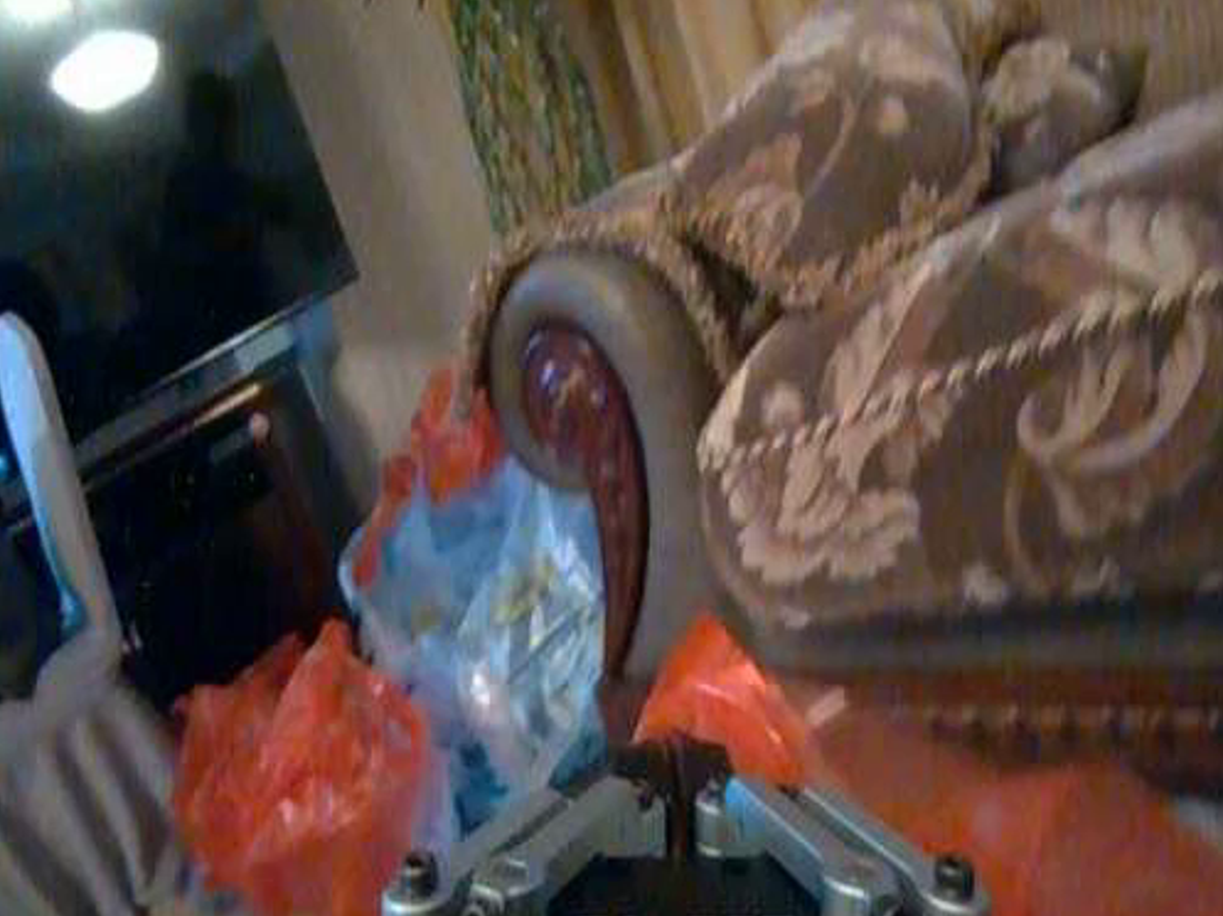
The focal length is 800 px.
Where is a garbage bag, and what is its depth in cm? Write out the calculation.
Position in the image: (298, 801)
Edge pixels: (218, 885), (417, 709)
Span in the image = √((417 - 218)² + (885 - 709)²) = 266 px
Actual span ≈ 38.0 cm
Depth = focal length · actual span / span in the image = 800 · 38.0 / 266 = 114.3 cm
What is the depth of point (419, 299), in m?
2.571
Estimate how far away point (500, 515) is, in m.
1.467
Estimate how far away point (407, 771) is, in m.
1.118
